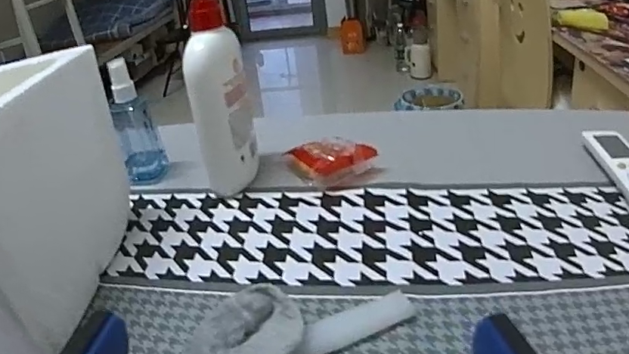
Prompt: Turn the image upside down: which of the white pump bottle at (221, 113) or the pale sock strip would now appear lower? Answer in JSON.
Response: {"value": "the white pump bottle"}

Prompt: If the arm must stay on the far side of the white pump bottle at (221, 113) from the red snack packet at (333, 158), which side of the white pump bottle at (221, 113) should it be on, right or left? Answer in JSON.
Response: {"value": "left"}

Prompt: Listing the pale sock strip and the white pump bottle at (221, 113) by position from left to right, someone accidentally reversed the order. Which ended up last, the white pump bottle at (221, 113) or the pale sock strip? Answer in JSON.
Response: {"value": "the white pump bottle"}

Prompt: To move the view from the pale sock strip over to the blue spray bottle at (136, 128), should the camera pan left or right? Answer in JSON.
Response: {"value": "left"}

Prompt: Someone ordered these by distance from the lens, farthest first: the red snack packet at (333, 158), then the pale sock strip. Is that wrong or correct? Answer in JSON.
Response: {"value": "correct"}

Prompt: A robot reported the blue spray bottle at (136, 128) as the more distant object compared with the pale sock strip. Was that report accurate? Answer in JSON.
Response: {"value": "yes"}

